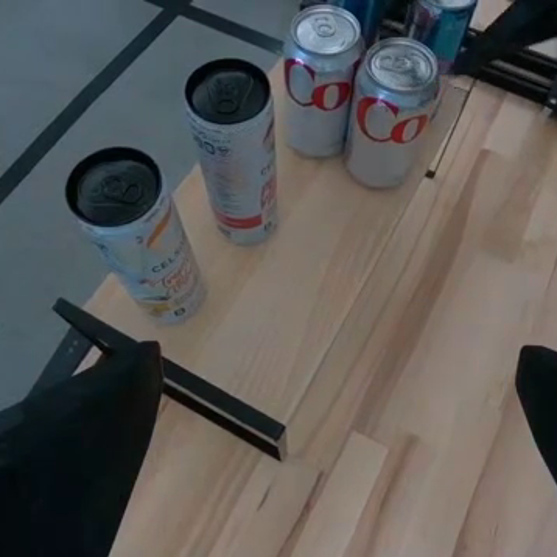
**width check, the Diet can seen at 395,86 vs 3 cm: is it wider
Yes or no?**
Yes

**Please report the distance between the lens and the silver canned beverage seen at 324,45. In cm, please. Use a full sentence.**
Relative to the camera, the silver canned beverage seen at 324,45 sits at a depth of 37.9 cm.

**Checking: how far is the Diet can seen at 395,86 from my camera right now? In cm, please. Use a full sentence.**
Relative to the camera, the Diet can seen at 395,86 sits at a depth of 36.9 cm.

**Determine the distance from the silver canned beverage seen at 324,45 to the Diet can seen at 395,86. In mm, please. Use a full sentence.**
The distance of the silver canned beverage seen at 324,45 from the Diet can seen at 395,86 is about 64 mm.

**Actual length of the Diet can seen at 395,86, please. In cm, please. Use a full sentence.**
The longest measurement of the Diet can seen at 395,86 is around 12.6 cm.

